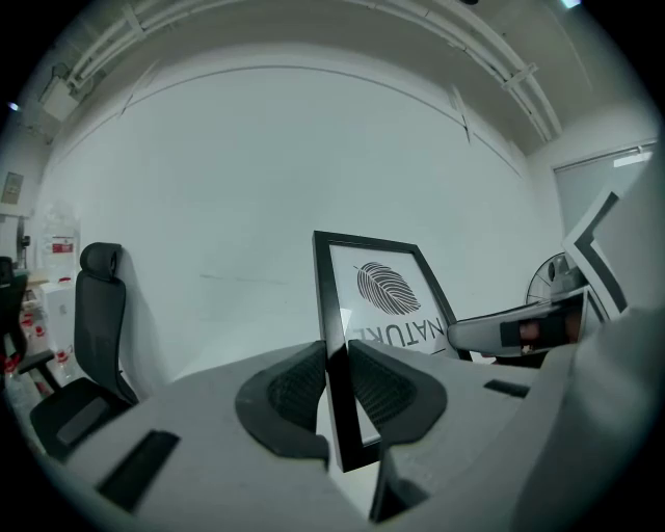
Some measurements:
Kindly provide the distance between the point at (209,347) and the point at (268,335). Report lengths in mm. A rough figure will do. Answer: 264
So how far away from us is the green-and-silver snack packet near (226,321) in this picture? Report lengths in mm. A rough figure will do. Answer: Can't see any green-and-silver snack packet
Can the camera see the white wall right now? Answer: Yes
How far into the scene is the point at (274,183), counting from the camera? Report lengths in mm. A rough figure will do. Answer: 516
